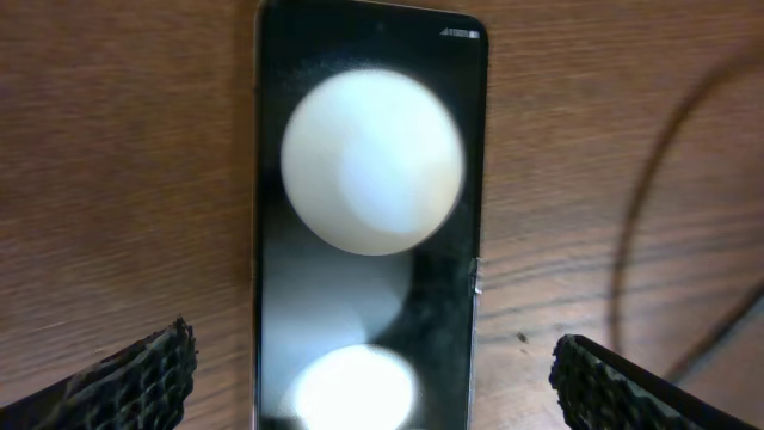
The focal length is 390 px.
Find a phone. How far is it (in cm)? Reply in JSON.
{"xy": [373, 69], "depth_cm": 12.0}
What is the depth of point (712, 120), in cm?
15.3
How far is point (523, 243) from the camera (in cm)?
13.9
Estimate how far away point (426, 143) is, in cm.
12.5
